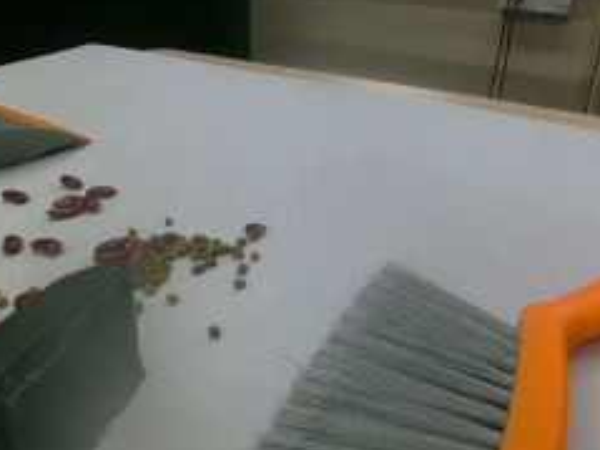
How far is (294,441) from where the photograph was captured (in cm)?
16.3

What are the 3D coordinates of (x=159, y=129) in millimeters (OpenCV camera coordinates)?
(-102, -69, 408)

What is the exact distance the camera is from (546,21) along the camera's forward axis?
1318 mm

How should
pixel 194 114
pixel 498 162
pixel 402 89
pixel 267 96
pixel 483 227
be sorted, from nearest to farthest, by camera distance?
pixel 483 227, pixel 498 162, pixel 194 114, pixel 267 96, pixel 402 89

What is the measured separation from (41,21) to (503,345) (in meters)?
1.293

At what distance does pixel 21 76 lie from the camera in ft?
1.787

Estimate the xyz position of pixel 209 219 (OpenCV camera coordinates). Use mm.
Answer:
(-46, -2, 286)

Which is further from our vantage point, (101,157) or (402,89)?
(402,89)

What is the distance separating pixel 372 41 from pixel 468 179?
4.412 feet

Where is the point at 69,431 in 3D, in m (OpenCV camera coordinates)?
(-0.028, 0.025, 0.068)

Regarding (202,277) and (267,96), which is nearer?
(202,277)

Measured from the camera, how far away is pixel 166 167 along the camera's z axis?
1.136 feet

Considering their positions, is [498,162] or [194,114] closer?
[498,162]

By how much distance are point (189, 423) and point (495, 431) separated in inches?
3.73

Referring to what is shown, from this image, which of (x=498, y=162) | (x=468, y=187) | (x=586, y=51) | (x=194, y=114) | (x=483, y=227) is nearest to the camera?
(x=483, y=227)

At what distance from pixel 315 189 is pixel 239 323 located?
120 millimetres

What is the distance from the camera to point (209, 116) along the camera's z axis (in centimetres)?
42.8

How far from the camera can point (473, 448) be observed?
0.154m

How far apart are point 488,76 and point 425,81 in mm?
176

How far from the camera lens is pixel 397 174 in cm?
32.7

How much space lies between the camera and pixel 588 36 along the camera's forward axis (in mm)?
1289

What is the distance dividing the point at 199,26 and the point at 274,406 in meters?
1.374

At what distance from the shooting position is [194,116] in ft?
1.406
